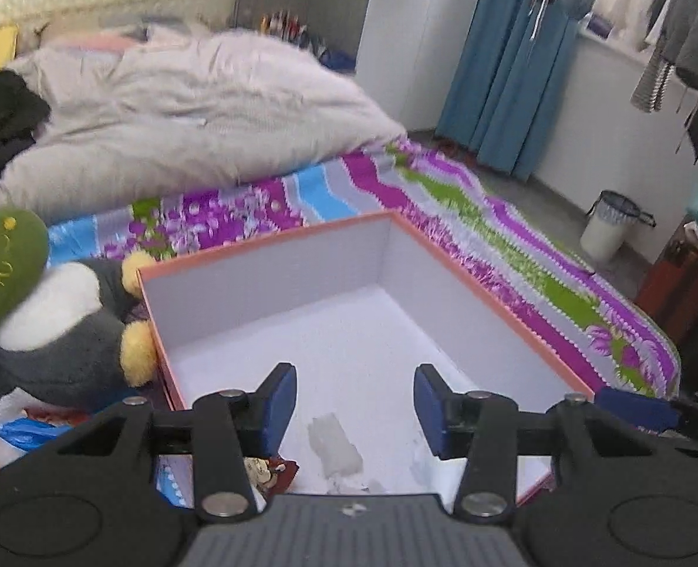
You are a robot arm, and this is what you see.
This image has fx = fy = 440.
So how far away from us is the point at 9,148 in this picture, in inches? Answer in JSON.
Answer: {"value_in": 20.9}
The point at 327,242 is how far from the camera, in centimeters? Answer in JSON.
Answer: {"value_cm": 49.7}
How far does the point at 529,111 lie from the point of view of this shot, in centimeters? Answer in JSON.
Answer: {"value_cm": 200.4}
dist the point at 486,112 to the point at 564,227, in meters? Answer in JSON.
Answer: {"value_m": 0.752}
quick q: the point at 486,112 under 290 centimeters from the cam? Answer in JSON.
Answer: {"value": true}
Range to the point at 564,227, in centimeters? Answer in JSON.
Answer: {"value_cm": 202.9}
